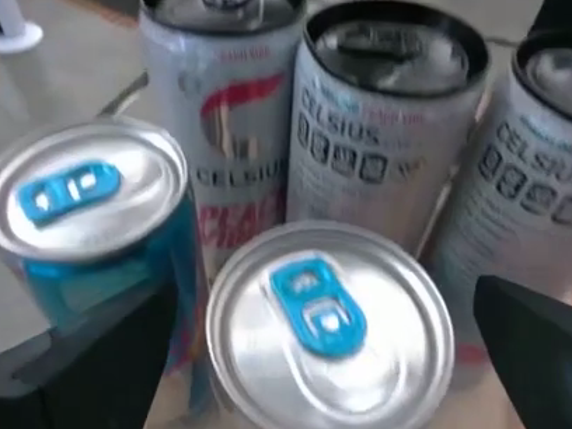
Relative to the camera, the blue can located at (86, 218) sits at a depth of 10.8cm.
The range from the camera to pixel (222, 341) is 9.3cm.
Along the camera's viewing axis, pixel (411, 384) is 8.8cm out.
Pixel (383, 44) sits 12.9cm from the camera.
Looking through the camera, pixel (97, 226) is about 10.7cm away.
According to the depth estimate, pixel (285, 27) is 13.2cm from the camera.
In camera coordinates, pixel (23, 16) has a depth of 239.0cm.
